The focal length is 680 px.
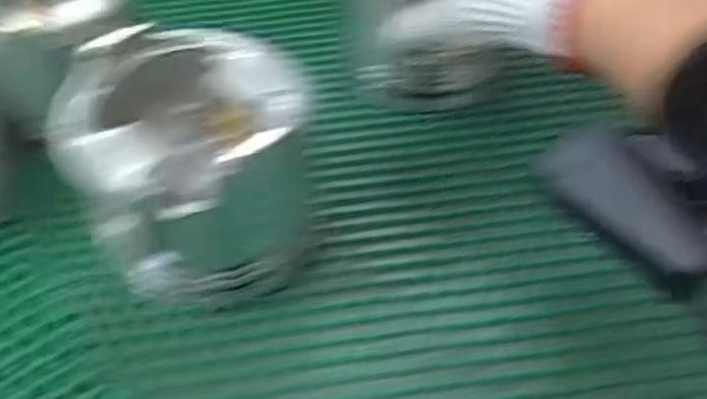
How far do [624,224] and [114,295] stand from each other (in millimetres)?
247

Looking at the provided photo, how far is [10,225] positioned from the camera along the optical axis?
0.372 metres

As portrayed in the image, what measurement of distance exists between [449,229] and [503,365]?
0.086 m

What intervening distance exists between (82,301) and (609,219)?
257 mm

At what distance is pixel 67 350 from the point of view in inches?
13.00

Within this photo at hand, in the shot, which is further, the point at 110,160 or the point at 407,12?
the point at 407,12

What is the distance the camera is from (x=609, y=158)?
262 millimetres

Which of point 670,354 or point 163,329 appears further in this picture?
point 163,329

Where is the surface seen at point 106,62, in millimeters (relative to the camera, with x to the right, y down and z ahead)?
(-122, -68, 335)

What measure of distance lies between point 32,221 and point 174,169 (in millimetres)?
131

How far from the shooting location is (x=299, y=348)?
1.091ft

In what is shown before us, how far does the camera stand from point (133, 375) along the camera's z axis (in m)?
0.322

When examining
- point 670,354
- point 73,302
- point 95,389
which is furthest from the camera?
point 73,302

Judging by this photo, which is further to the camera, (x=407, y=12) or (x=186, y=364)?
(x=407, y=12)

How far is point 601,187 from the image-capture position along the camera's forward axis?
0.856 ft

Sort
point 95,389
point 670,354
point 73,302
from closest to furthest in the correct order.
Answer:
point 670,354, point 95,389, point 73,302

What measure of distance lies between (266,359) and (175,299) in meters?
0.060

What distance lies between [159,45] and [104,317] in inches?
5.56

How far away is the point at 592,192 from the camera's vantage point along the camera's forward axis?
0.862 feet

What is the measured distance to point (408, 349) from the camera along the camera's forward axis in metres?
0.334

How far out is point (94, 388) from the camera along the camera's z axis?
317mm

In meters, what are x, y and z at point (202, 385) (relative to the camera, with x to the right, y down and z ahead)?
(-0.072, 0.088, 0.319)

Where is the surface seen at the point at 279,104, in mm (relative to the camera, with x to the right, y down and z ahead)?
(-35, -45, 322)
